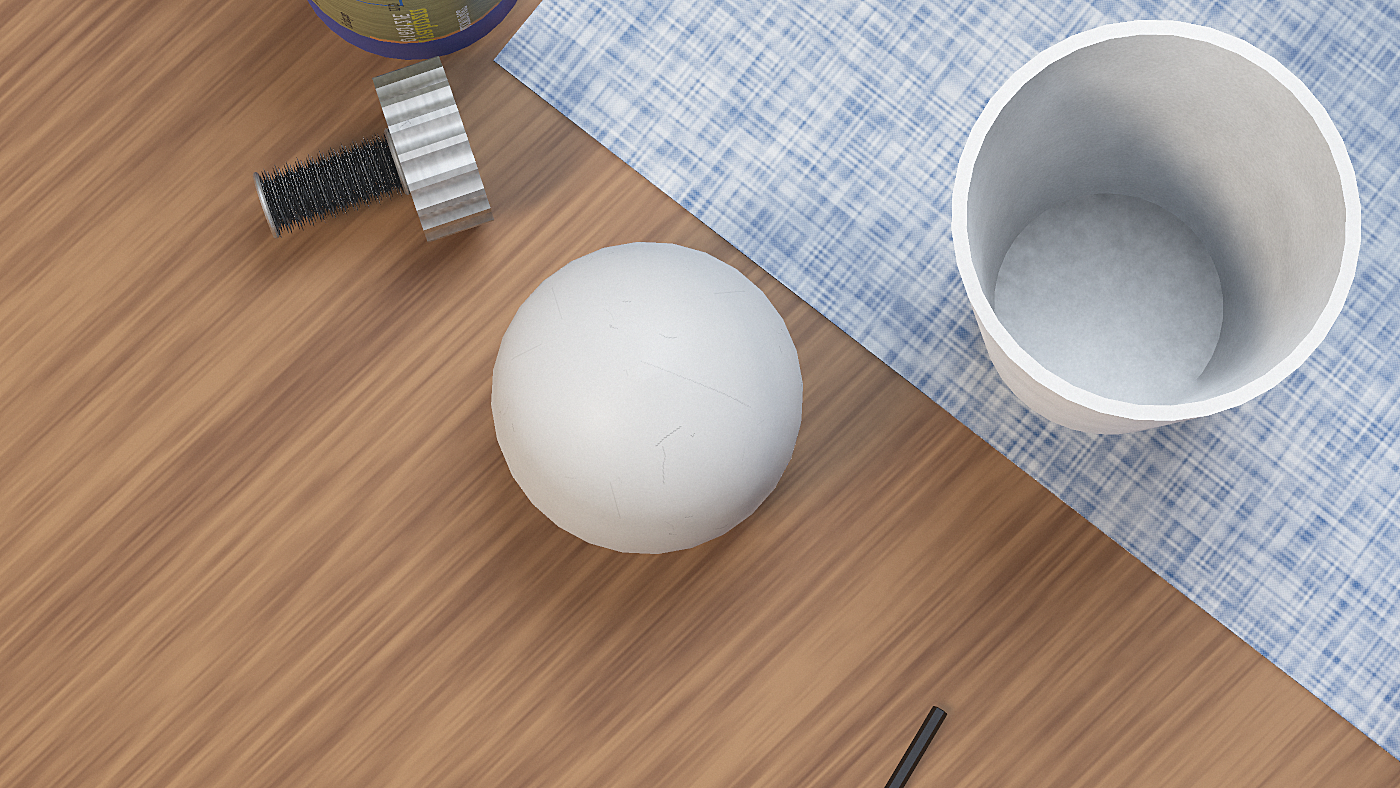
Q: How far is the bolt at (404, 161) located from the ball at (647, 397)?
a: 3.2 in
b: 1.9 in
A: a: 3.2 in
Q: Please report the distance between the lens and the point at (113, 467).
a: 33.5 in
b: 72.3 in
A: a: 33.5 in
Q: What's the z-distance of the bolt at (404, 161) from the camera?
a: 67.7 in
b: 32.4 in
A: b: 32.4 in
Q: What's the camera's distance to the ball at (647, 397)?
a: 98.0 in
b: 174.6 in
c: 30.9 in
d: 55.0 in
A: c: 30.9 in
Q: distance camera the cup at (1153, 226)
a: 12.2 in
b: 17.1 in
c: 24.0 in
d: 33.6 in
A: d: 33.6 in
